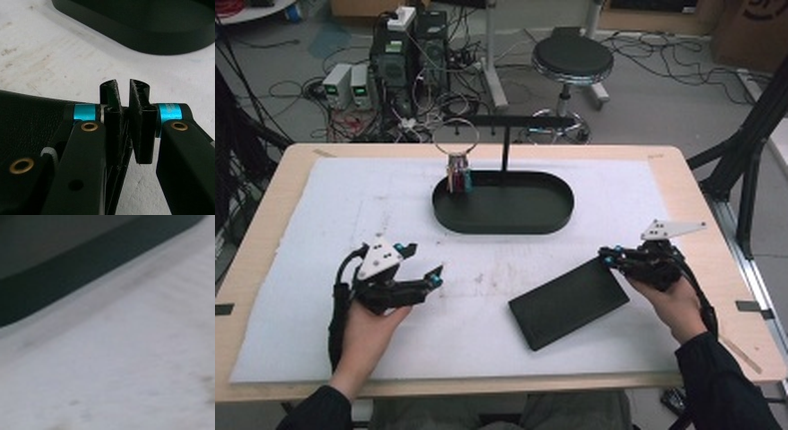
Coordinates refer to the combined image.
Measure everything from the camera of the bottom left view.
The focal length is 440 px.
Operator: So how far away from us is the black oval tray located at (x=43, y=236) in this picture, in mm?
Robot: 314 millimetres or so.
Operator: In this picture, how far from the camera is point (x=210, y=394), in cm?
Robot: It's about 20.5 centimetres away.
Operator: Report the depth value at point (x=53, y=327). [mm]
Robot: Maybe 238 millimetres.
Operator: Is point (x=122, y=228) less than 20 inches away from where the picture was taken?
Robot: Yep.
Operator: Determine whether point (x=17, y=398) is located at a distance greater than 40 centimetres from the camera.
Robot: Nope.
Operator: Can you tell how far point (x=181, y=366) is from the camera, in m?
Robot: It's 0.219 metres away.
